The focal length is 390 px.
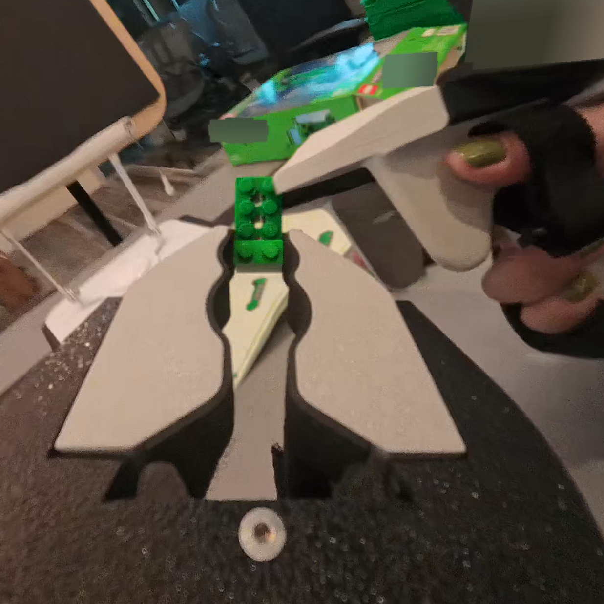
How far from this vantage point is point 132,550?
0.162 feet

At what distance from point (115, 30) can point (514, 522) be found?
53.5 centimetres

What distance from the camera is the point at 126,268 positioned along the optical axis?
49.4cm

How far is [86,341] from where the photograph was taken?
0.260 feet

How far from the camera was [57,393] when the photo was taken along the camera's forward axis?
2.72 inches

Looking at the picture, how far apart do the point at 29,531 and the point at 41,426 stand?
17 mm

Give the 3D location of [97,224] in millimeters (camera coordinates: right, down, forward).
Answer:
(-831, -317, 1482)

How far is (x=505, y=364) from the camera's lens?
0.835 ft

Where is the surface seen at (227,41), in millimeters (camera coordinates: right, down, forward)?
(-704, -2466, 3397)

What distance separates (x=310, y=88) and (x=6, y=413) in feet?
1.905

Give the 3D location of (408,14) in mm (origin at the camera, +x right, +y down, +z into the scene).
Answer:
(161, -444, 580)

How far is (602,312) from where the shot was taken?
0.157 metres

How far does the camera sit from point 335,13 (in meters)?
1.312

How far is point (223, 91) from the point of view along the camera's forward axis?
365.3cm

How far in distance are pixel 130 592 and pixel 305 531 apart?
0.071 ft

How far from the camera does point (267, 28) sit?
3.765ft

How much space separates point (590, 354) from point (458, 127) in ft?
0.338
